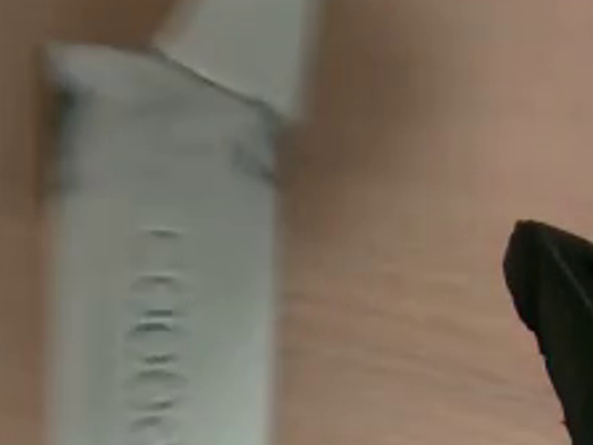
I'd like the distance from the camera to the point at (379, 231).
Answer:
0.211 meters
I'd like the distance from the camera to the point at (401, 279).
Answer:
0.212 meters
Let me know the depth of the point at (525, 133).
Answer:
0.223 meters
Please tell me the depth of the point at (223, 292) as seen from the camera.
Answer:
0.186 meters
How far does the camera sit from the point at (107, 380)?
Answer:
0.186 meters
